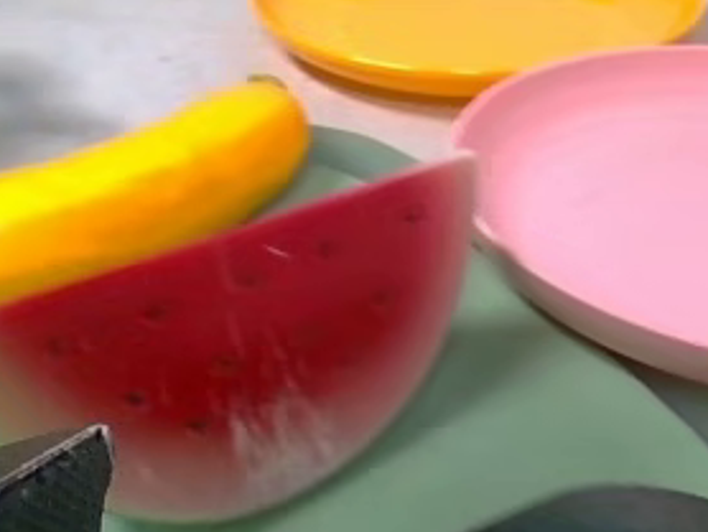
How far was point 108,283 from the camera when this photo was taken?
19.1 centimetres

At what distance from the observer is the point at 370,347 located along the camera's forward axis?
224mm

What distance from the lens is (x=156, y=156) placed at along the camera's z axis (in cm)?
28.9

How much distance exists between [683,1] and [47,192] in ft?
0.94

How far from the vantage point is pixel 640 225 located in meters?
0.31

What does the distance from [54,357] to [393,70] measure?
0.734ft

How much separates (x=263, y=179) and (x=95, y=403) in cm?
13.3

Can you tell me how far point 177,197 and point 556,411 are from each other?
0.12m

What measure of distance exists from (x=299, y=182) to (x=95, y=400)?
15.2cm

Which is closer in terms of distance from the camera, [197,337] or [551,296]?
[197,337]

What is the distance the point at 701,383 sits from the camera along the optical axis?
0.817ft

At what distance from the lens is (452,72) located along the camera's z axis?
1.232 ft

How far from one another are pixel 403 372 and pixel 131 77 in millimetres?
234

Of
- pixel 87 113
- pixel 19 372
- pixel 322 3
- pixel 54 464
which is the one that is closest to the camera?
pixel 54 464

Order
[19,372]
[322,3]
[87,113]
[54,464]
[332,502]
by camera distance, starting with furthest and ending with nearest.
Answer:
[322,3], [87,113], [332,502], [19,372], [54,464]

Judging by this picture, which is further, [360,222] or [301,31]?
[301,31]

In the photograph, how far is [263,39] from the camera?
44.4 centimetres

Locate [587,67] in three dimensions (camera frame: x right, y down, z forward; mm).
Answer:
(84, -71, 371)

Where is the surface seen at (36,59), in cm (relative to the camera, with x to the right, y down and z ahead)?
(-13.4, -8.6, 43.6)

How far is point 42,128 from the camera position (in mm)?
382

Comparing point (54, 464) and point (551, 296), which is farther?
point (551, 296)

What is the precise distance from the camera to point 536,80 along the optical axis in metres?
0.36

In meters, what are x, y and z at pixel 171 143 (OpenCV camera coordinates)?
(-0.052, -0.034, 0.294)
